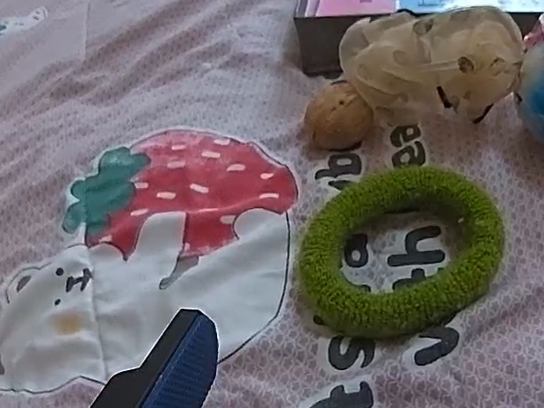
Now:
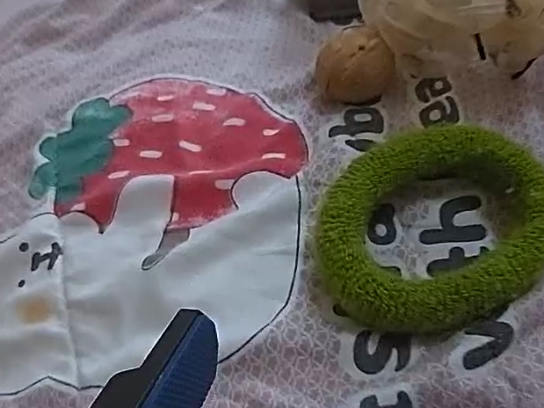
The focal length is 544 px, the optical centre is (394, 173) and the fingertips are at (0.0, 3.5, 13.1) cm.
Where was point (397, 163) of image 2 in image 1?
[366, 199]
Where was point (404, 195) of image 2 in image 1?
[376, 226]
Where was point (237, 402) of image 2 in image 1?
[234, 393]
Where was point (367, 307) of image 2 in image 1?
[338, 315]
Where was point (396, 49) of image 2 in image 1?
[372, 102]
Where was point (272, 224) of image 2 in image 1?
[266, 252]
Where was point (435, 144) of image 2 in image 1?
[398, 183]
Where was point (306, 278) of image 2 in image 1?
[293, 295]
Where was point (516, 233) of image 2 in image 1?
[464, 255]
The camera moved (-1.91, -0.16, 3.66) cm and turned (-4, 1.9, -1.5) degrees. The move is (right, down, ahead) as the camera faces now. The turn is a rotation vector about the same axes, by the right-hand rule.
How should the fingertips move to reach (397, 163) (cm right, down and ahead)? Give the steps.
In image 1: (366, 199)
Lens distortion: small
Without the rotation = (366, 199) rotated by (4, -1.9, 1.5) degrees = (348, 160)
Parallax in x = 348 - 397 = -49 px
Pixels from centre = 348 - 394 = -46 px
Depth = (focal length · move right - pixels from centre · move ahead) / parallax = (544 · (-1.91) - (-46) · 3.66) / (-49) = (-1039.04 - (-168.36)) / (-49) = -870.68 / (-49) = 17.8 cm
Right of the camera = (x - centre x) · depth / focal length = (397 - 394) · 17.8 / 544 = 0.1 cm
Down from the camera = (y - centre y) · depth / focal length = (163 - 173) · 17.8 / 544 = -0.3 cm
Offset = (right, down, depth) - fingertips = (0.1, -0.3, 17.8) - (0.0, 3.5, 13.1) = (0.1, -3.8, 4.7) cm
Between the fingers? no
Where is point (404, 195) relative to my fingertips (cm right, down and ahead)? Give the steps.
In image 1: (376, 226)
Lens distortion: small
Without the rotation = (376, 226) rotated by (4, -1.9, 1.5) degrees = (357, 187)
Parallax in x = 357 - 404 = -47 px
Pixels from centre = 357 - 394 = -37 px
Depth = (focal length · move right - pixels from centre · move ahead) / parallax = (544 · (-1.91) - (-37) · 3.66) / (-47) = (-1039.04 - (-135.42)) / (-47) = -903.62 / (-47) = 19.2 cm
Right of the camera = (x - centre x) · depth / focal length = (404 - 394) · 19.2 / 544 = 0.4 cm
Down from the camera = (y - centre y) · depth / focal length = (195 - 173) · 19.2 / 544 = 0.8 cm
Offset = (right, down, depth) - fingertips = (0.4, 0.8, 19.2) - (0.0, 3.5, 13.1) = (0.4, -2.7, 6.1) cm
Between the fingers? no
